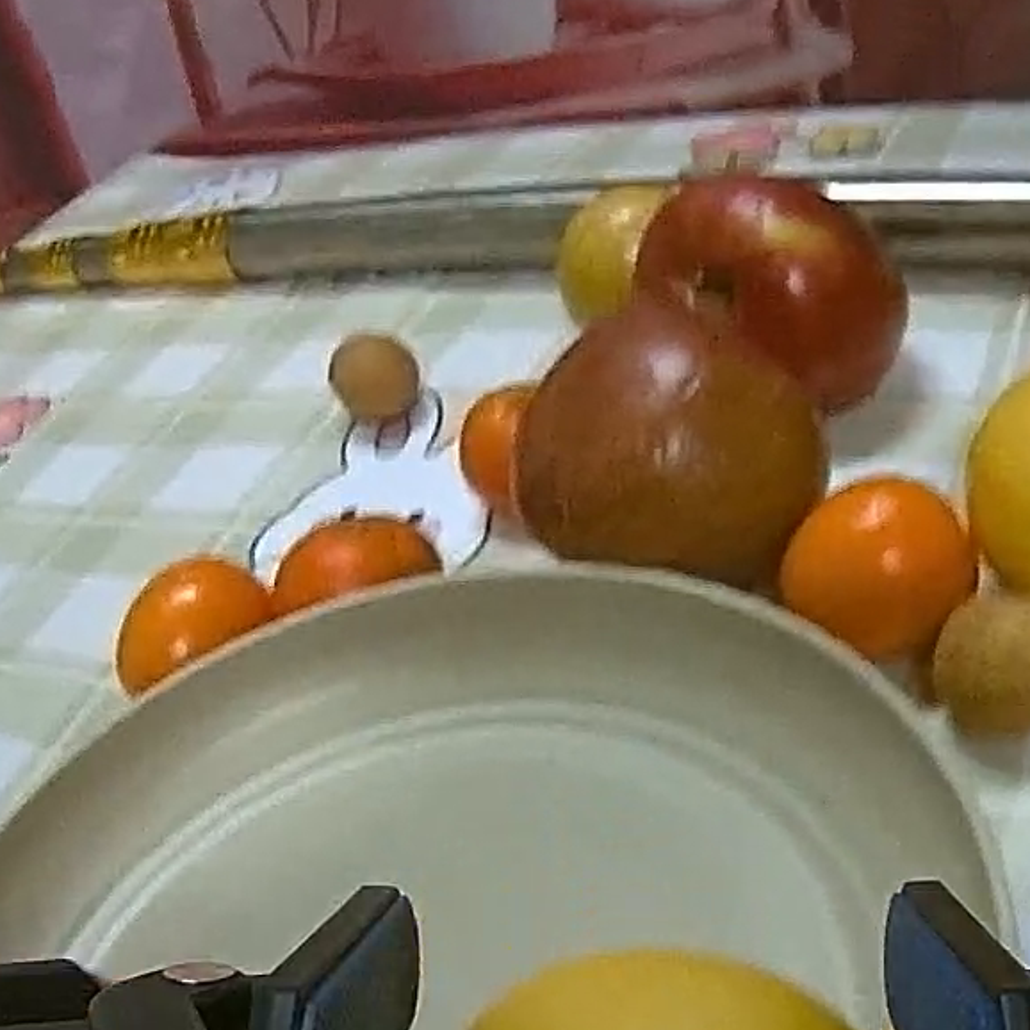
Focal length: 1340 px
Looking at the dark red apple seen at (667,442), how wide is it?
6.4 centimetres

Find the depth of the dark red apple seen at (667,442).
26.9 centimetres

